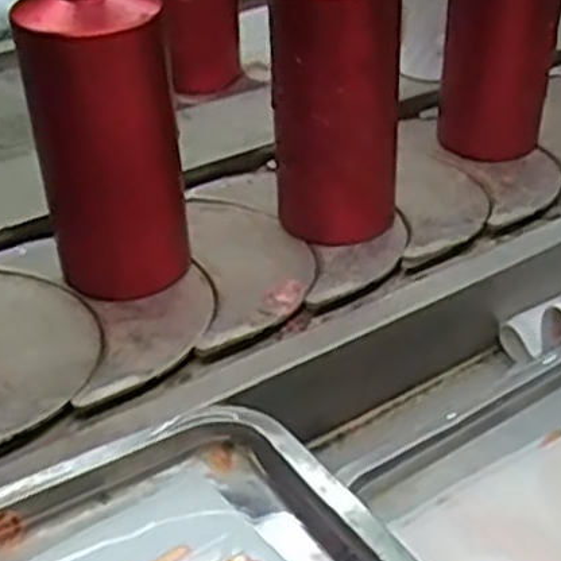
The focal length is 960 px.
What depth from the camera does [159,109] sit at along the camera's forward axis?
56.4 centimetres

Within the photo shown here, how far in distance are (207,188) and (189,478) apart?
303 mm

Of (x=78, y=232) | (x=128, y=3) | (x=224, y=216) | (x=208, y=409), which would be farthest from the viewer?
(x=224, y=216)

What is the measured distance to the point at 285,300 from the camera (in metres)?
0.592

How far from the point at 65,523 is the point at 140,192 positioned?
220 millimetres

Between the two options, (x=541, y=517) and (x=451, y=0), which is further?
(x=451, y=0)

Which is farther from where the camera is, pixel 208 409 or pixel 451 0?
pixel 451 0

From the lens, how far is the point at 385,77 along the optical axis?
618mm

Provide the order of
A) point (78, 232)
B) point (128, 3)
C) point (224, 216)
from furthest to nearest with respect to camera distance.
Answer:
1. point (224, 216)
2. point (78, 232)
3. point (128, 3)

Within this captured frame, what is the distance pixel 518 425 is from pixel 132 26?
30.3 cm

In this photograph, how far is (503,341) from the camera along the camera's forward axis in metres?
0.634

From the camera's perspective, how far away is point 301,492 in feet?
1.419

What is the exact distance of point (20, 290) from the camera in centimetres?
61.8

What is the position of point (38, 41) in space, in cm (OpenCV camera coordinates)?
(-13.1, -13.0, 53.4)

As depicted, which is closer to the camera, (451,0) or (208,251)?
(208,251)

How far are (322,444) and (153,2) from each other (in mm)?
273

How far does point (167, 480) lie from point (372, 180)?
0.262 metres

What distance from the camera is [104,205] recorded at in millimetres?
589

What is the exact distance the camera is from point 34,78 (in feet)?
1.807

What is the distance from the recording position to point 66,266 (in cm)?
61.7

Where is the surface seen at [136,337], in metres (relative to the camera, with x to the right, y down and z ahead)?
(-0.084, 0.034, 0.573)

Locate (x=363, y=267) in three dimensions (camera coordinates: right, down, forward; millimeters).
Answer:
(55, -8, 628)

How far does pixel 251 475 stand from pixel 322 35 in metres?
0.270
